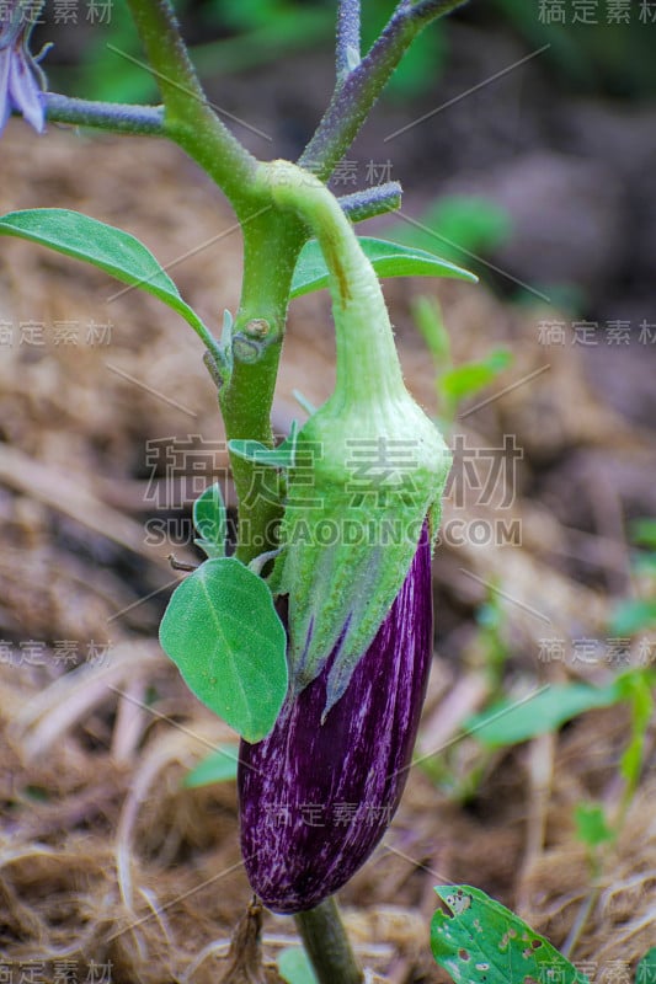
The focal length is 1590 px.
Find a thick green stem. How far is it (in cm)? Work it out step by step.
Position in the image: (259, 368)
Edge pixels: (246, 560), (266, 198)
Span in the image = √((266 − 246)² + (560 − 198)²) = 363 px
Actual span ≈ 8.8 cm
Depth = focal length × actual span / span in the image = 1590 × 8.8 / 363 = 38.5 cm
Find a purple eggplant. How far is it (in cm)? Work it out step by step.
Position in the image: (337, 760)
Edge pixels: (267, 904), (426, 524)
Span in the image = √((426 − 267)² + (904 − 524)²) = 412 px
Actual span ≈ 10.6 cm
Depth = focal length × actual span / span in the image = 1590 × 10.6 / 412 = 40.9 cm
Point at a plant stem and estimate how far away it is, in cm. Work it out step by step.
Position in the image: (105, 115)
Edge pixels: (46, 106), (163, 123)
Span in the image = √((163 − 46)² + (123 − 106)²) = 118 px
Actual span ≈ 2.7 cm
Depth = focal length × actual span / span in the image = 1590 × 2.7 / 118 = 36.4 cm
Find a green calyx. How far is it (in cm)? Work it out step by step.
Position in the image: (350, 464)
Edge pixels: (313, 176), (328, 711)
Span in the image = √((328 − 313)² + (711 − 176)²) = 535 px
Actual span ≈ 12.9 cm
Depth = focal length × actual span / span in the image = 1590 × 12.9 / 535 = 38.3 cm
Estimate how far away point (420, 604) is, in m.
0.41
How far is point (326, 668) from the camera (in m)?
0.40
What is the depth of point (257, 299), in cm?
38.7
